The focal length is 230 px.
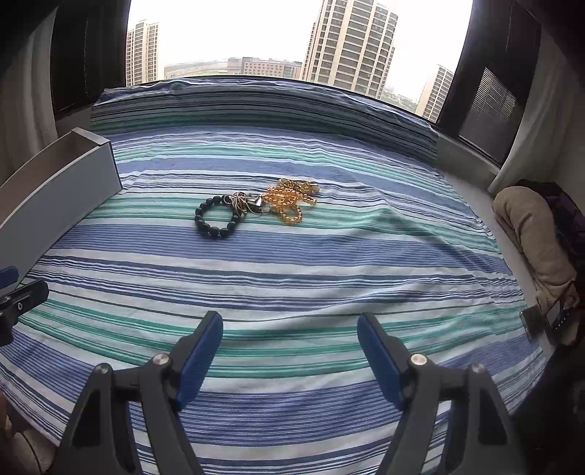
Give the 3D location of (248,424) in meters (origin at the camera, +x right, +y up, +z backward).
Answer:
(-0.035, -0.147, -0.149)

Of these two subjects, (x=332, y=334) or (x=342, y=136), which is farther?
(x=342, y=136)

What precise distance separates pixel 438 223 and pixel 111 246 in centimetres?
57.8

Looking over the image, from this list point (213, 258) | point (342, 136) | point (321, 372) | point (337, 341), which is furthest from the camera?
point (342, 136)

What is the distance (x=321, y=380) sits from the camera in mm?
184

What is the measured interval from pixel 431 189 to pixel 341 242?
0.388 m

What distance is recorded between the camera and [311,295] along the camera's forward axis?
0.801ft

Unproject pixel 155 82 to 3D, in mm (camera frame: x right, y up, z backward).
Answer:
(-459, 585, -497)

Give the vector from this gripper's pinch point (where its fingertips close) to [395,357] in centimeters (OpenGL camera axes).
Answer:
(4.0, -0.5, 5.6)

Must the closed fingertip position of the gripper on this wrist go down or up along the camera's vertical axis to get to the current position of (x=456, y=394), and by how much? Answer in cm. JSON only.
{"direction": "down", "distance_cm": 1.7}

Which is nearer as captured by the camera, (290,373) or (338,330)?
(290,373)

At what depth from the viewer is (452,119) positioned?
2.055ft

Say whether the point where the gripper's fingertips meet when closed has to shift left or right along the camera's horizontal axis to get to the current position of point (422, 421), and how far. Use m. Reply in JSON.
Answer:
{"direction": "right", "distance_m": 0.037}

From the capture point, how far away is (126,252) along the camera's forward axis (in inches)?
9.33

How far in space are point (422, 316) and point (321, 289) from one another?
0.141 metres

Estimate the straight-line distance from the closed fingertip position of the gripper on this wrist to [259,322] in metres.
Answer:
0.094

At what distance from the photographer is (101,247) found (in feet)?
0.763

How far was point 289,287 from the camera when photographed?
24.7 centimetres

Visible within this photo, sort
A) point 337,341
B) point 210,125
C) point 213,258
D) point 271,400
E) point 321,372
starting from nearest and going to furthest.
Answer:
1. point 271,400
2. point 321,372
3. point 337,341
4. point 213,258
5. point 210,125

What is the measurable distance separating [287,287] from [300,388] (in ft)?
0.362

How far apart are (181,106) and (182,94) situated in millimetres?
36

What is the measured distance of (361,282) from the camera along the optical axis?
0.868 feet

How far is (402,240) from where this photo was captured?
33.2 centimetres

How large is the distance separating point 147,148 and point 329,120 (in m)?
0.496

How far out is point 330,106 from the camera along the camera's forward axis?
535 mm

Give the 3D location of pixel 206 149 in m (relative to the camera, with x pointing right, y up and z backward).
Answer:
(-0.181, 0.225, -0.431)

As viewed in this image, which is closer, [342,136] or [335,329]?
[335,329]
